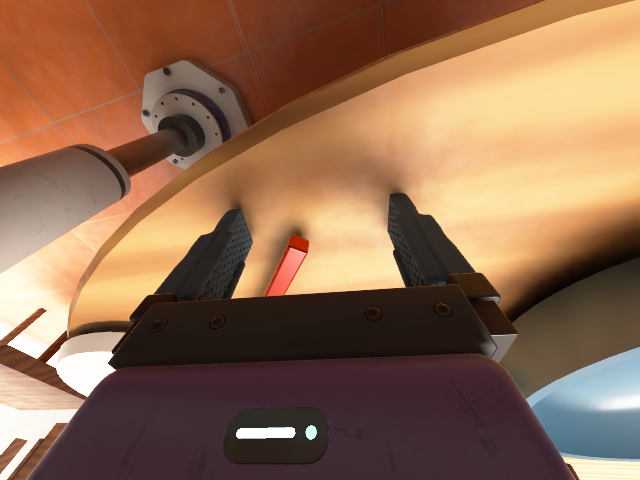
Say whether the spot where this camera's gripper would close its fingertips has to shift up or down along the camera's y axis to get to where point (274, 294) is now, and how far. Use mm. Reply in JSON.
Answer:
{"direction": "down", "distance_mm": 56}

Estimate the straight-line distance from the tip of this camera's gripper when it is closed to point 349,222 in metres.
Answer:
0.023

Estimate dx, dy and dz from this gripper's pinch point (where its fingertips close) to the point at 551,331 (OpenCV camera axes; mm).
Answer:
(164, 78, 6)

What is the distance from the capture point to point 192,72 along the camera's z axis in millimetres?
690

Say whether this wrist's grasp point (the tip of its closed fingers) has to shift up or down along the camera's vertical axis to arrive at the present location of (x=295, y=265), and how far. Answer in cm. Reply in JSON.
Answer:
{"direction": "down", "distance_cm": 3.1}

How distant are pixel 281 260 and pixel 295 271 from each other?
0.042 ft

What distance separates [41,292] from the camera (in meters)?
1.518

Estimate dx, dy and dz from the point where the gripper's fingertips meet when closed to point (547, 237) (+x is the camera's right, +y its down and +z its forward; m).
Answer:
(0.157, 0.012, 0.001)

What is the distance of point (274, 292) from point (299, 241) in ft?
0.162

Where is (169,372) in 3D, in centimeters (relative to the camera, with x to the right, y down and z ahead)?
(-3.5, 3.1, 5.3)

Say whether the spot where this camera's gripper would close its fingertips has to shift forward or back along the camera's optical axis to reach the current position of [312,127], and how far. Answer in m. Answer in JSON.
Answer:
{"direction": "back", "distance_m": 0.032}

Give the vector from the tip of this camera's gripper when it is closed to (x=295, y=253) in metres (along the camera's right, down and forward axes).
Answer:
(-0.013, 0.022, -0.005)

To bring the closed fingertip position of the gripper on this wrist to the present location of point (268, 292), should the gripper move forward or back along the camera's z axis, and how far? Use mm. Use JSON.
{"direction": "forward", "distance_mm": 21}

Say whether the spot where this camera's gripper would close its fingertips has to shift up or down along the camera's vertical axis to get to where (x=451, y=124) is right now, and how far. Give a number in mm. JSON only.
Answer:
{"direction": "up", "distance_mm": 46}

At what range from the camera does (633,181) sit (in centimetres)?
12.8

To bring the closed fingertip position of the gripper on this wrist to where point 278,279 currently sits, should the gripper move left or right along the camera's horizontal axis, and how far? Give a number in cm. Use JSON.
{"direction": "left", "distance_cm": 2.8}

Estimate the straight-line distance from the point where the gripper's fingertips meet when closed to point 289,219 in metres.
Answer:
0.019

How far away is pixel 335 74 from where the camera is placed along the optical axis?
27.95 inches

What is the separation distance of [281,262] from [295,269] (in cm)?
1.1

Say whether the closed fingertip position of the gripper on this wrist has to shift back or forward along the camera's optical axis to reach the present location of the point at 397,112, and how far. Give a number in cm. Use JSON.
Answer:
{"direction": "back", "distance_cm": 3.8}
